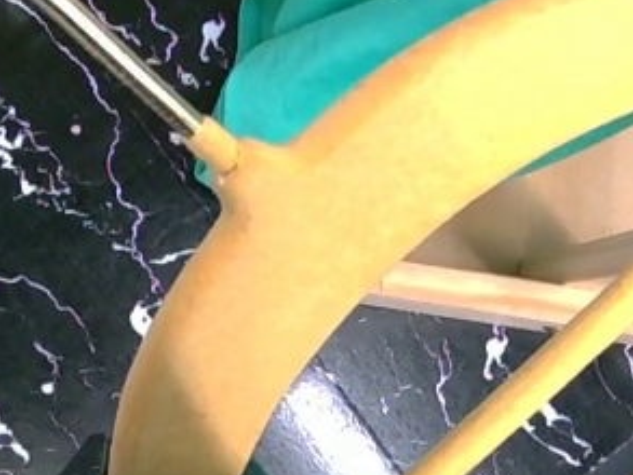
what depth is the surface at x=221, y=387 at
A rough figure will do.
4 inches

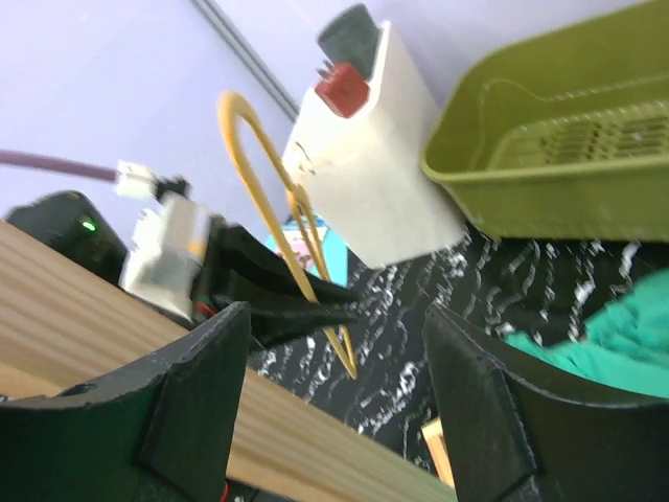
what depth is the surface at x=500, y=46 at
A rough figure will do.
26 inches

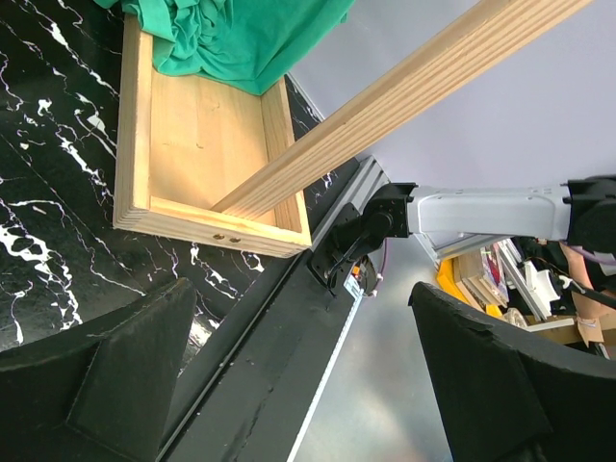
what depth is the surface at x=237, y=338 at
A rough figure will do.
17 inches

